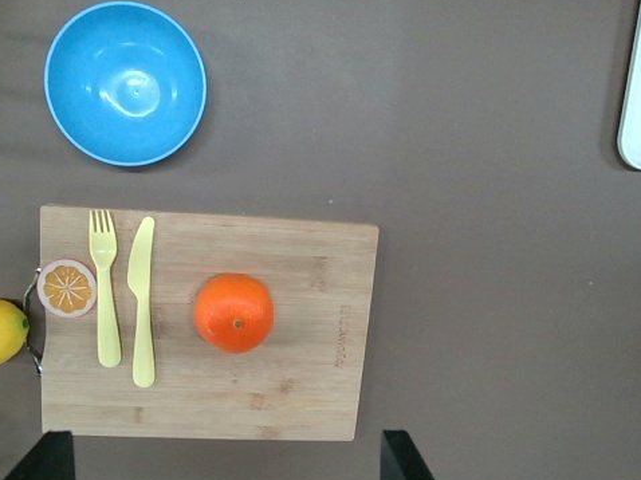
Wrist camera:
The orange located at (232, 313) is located 306 mm from the end effector's fingertips.
